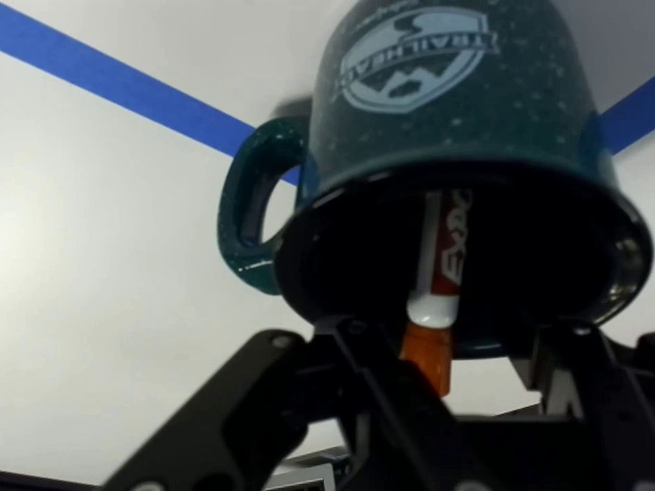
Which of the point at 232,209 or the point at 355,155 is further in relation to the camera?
the point at 232,209

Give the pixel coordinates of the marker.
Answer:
[443, 266]

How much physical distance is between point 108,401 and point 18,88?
0.499 m

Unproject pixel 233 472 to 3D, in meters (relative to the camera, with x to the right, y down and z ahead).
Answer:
(-0.015, 0.037, 0.083)

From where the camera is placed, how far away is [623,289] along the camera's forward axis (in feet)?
0.443

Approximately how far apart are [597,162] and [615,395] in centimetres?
5.2

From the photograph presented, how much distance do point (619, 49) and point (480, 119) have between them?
0.110 m

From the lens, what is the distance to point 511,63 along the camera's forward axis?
122 mm

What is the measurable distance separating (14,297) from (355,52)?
36.6 cm

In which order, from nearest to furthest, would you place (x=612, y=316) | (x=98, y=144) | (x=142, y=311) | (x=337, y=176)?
1. (x=337, y=176)
2. (x=612, y=316)
3. (x=98, y=144)
4. (x=142, y=311)

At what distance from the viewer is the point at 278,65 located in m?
0.198

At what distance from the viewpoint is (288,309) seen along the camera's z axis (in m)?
0.381

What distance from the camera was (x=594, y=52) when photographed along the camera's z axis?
0.182 m

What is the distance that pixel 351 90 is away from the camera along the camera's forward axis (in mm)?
137

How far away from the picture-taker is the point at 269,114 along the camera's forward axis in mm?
220

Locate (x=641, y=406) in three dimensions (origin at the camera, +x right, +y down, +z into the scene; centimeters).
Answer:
(5.7, 2.9, 8.8)

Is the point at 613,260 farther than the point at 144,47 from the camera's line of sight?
No

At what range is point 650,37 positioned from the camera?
6.89 inches
